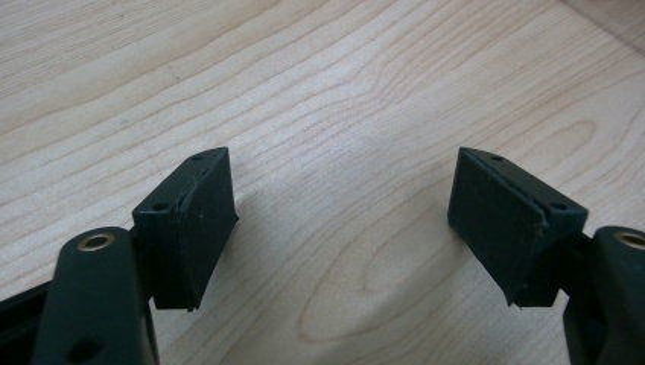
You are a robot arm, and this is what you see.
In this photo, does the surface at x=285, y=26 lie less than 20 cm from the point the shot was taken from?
yes
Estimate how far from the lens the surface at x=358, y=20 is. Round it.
14 cm
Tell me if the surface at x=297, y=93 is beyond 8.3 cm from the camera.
yes
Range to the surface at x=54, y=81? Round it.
12 cm
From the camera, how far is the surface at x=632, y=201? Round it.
11 cm
